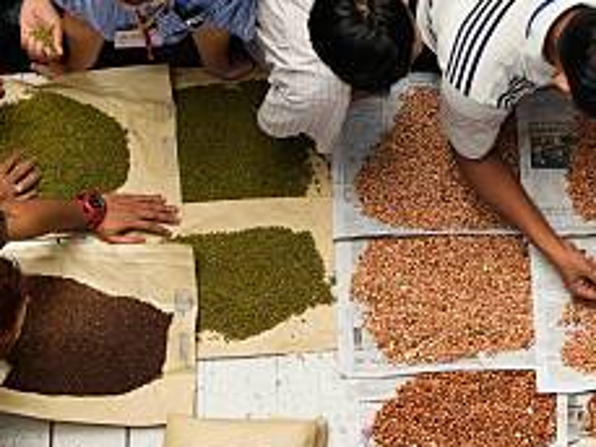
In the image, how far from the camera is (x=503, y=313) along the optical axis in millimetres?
2985

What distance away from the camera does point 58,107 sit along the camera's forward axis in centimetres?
321

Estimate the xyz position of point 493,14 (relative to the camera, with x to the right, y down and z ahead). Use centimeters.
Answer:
(34, -36, 269)

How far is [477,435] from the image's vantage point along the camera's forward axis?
2933 mm

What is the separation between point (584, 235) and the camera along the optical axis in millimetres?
2996

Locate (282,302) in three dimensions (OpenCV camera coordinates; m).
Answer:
(-0.03, 0.15, 3.06)

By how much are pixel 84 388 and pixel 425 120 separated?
83cm

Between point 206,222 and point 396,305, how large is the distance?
412 mm

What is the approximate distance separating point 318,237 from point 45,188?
0.55 meters

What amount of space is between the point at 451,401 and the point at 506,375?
0.11m

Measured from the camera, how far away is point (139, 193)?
314 centimetres

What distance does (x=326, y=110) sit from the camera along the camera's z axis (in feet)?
9.61

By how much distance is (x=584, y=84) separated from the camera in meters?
2.50

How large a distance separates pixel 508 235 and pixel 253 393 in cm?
57

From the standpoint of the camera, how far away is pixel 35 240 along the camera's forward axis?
311 centimetres

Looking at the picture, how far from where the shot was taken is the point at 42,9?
310 centimetres

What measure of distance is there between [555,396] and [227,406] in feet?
2.03

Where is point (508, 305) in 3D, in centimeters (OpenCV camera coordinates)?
(40, 16, 299)
